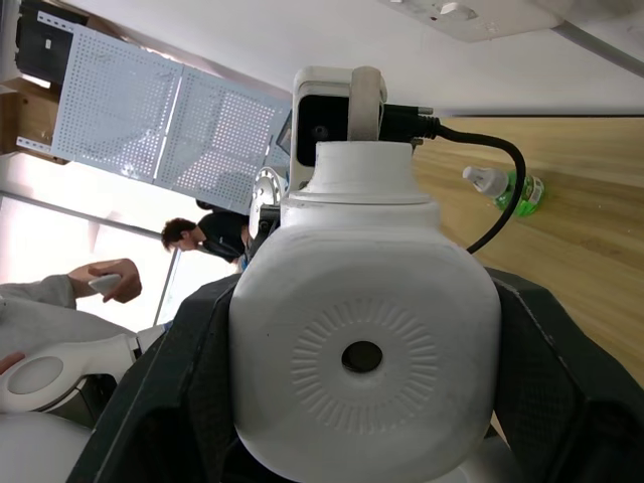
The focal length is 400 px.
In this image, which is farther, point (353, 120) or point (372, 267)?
point (353, 120)

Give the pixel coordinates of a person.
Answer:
[201, 236]

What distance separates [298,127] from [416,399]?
0.486 ft

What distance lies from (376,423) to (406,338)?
0.02m

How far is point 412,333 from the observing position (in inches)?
3.08

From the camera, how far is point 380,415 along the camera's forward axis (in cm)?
8.2

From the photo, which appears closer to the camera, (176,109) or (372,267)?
(372,267)

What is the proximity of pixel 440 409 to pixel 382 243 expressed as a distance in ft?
0.12

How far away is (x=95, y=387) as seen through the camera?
12.27 inches

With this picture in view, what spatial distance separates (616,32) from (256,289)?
0.915 feet

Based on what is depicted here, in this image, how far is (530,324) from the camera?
71 millimetres

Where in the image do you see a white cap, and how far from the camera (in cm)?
(503, 187), 38.8 cm

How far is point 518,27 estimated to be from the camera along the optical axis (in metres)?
0.20

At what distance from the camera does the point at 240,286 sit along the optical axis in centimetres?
8.1

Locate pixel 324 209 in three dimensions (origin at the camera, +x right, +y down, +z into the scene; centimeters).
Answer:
(0.0, -0.7, 8.1)

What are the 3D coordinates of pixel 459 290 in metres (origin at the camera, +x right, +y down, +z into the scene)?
(0.027, 0.009, 0.076)

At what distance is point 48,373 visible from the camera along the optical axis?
307 mm

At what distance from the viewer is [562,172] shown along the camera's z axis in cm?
36.9

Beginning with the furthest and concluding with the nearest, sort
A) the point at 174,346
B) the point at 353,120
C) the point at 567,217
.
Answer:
the point at 567,217
the point at 353,120
the point at 174,346
